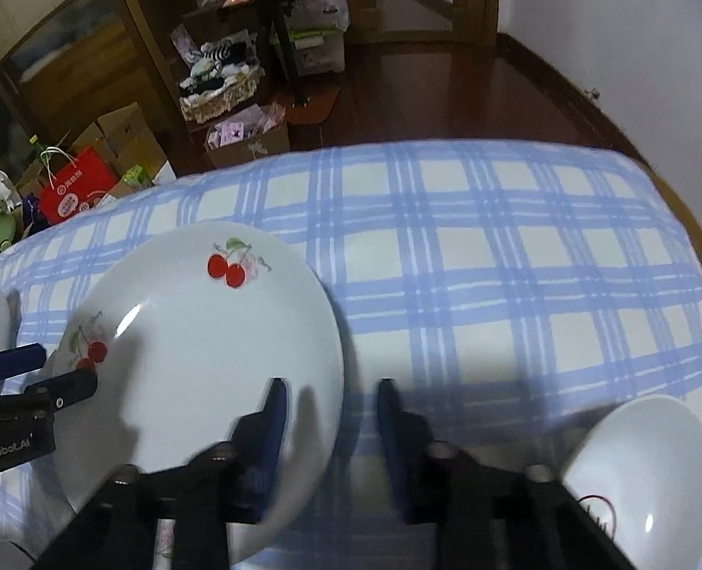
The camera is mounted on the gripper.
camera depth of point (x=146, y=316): 18.1 cm
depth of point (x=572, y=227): 17.1 cm
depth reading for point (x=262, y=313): 17.0 cm
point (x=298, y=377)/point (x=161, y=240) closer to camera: Point (x=298, y=377)
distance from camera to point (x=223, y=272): 18.3 cm
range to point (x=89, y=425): 14.0 cm
